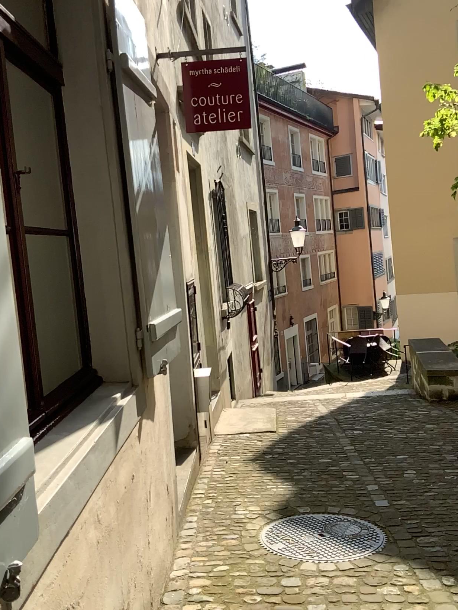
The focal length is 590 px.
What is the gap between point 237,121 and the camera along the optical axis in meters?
4.01

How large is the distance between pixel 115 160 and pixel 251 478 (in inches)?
110

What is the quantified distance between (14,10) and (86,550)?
6.90 feet

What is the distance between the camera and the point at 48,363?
2474mm

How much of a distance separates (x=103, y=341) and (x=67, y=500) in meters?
1.00

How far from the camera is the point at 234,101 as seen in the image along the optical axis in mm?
3976

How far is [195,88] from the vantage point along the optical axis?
397cm

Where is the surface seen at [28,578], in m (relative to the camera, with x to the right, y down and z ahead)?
(-0.42, 0.57, 1.27)

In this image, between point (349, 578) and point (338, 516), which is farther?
point (338, 516)

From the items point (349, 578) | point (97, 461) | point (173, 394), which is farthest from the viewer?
point (173, 394)

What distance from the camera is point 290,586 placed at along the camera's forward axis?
2.81m

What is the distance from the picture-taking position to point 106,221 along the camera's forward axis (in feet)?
8.10

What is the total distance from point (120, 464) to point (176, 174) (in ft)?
9.67

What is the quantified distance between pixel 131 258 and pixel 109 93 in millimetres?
701

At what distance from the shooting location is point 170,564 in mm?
3107

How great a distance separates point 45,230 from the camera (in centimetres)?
257

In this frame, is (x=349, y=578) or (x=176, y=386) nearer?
(x=349, y=578)

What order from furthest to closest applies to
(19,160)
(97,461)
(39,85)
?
(19,160), (39,85), (97,461)

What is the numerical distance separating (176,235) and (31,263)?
7.03 feet

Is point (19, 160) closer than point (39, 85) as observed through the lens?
No

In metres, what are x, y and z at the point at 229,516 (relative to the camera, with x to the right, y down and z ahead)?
(0.00, 1.31, 3.70)

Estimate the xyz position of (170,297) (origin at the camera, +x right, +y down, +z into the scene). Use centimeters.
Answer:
(-45, -6, 463)

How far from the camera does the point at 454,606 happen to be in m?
2.55
